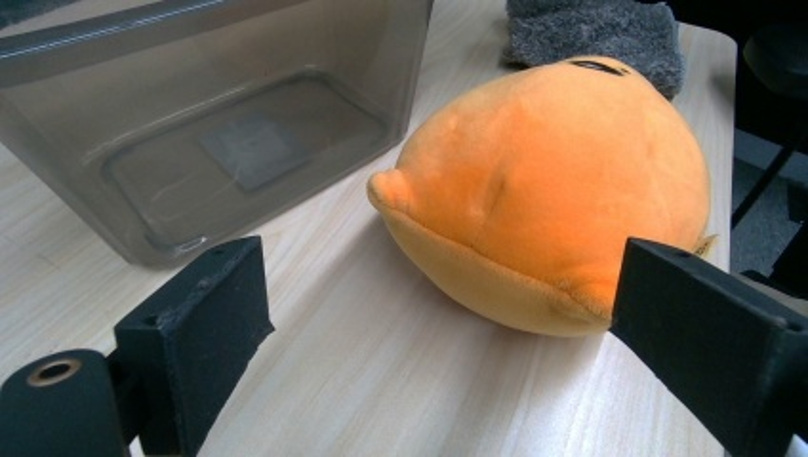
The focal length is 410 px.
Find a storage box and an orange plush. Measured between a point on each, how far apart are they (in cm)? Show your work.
Storage box: at (191, 109), depth ≈ 16.6 cm
Orange plush: at (551, 168), depth ≈ 14.3 cm
Difference across the image ≈ 14.0 cm
Depth difference = 16.6 - 14.3 = 2.3 cm
Total distance = sqrt(difference across the image^2 + depth difference^2) = sqrt(14.0^2 + 2.3^2) = 14.2 cm
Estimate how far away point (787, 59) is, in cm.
29.7
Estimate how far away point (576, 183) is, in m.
0.141
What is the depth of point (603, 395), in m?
0.186
